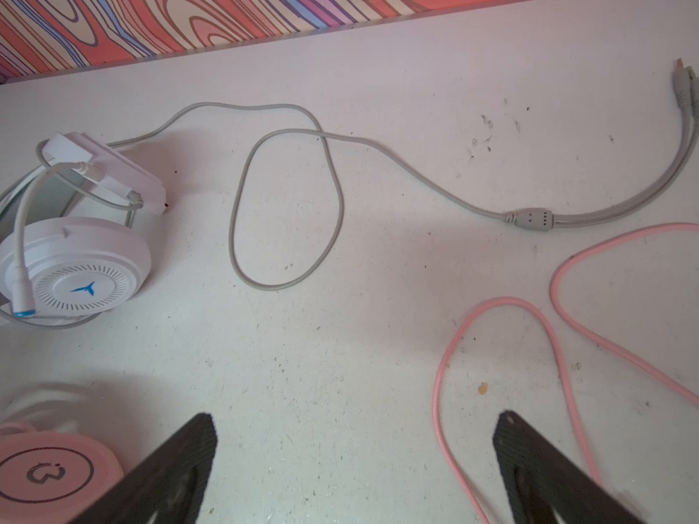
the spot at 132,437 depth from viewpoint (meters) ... 0.256
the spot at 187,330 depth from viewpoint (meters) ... 0.278
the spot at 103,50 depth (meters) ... 0.488
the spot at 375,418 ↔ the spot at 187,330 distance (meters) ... 0.187
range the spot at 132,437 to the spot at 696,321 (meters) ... 0.435
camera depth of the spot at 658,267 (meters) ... 0.207
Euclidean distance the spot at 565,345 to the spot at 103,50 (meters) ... 0.731
